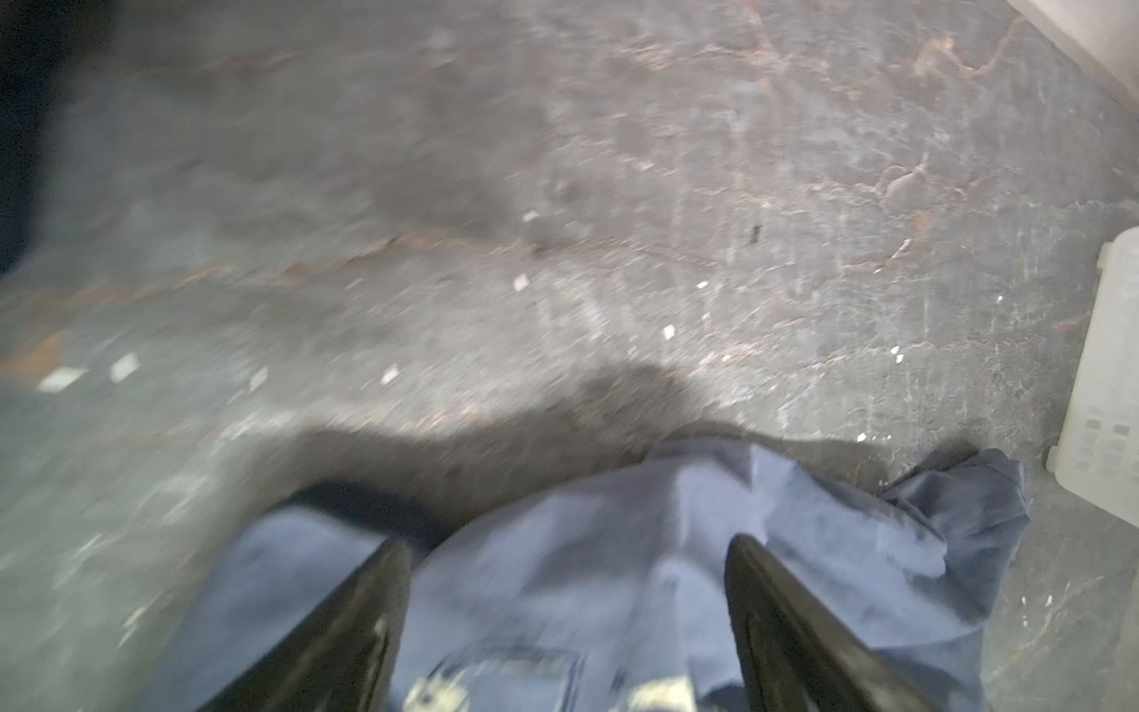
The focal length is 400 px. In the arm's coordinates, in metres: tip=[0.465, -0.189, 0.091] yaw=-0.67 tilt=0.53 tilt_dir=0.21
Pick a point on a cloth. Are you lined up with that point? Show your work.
Cloth: pixel (567, 612)
Where the gripper would land: (501, 465)
Offset right in the image ≈ 0.013 m
Offset up in the image ≈ -0.034 m
Image right, in the arm's axes = (cos(yaw), sin(yaw)) = (cos(-0.67), sin(-0.67)) = (0.784, -0.621)
Image up, in the arm's axes = (-sin(yaw), cos(yaw)) = (0.621, 0.784)
Move = offset right · image right + offset up · image up = 0.013 · (0.784, -0.621) + (-0.034) · (0.621, 0.784) = (-0.011, -0.035) m
Goal = tip + move = (0.465, -0.189) + (-0.011, -0.035) = (0.454, -0.224) m
Distance to move = √((-0.011)² + (-0.035)²) = 0.037 m
Lined up (within 0.02 m)? 0.037 ≥ 0.02, so no
